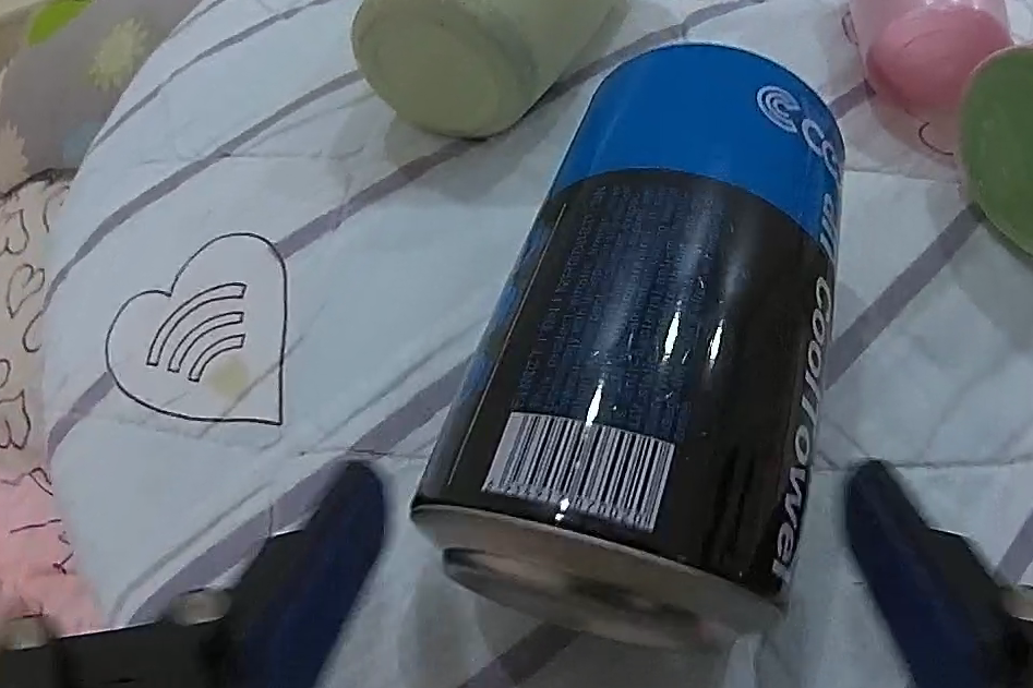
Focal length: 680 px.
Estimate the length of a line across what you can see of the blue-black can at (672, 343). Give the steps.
Actual size ≈ 5.5 cm
Opposite edges: (501, 294), (820, 387)
Size in pixels = √((820 - 501)² + (387 - 294)²) = 332 px
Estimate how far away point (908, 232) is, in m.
0.181
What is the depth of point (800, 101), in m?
0.130
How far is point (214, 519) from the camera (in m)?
0.132
